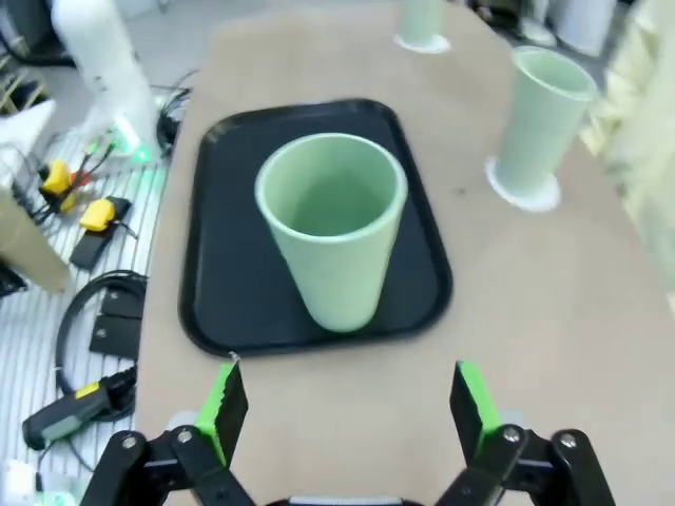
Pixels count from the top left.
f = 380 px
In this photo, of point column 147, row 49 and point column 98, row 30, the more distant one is point column 147, row 49.
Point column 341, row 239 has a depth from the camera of 19.7 cm.
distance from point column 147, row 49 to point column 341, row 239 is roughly 314.6 cm
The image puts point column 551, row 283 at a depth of 35.3 cm.
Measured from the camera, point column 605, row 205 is 40.3 cm away.
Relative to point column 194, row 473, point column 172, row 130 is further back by 59.8 cm.
